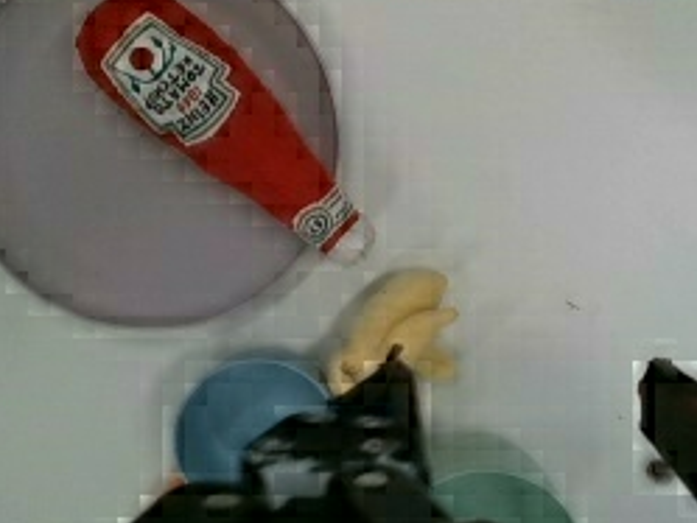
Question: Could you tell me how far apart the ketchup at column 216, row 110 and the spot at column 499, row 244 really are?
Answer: approx 196 millimetres

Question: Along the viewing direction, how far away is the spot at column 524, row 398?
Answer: It's about 556 millimetres away.

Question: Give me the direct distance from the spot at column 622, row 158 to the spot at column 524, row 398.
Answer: Just about 168 millimetres.

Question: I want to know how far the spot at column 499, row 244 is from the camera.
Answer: The spot at column 499, row 244 sits about 551 millimetres away.

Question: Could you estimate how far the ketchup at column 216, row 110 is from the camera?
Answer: 499 millimetres.

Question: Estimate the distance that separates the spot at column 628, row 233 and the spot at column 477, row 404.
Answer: I'd say 147 millimetres.

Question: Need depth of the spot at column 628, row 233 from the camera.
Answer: Approximately 555 millimetres.

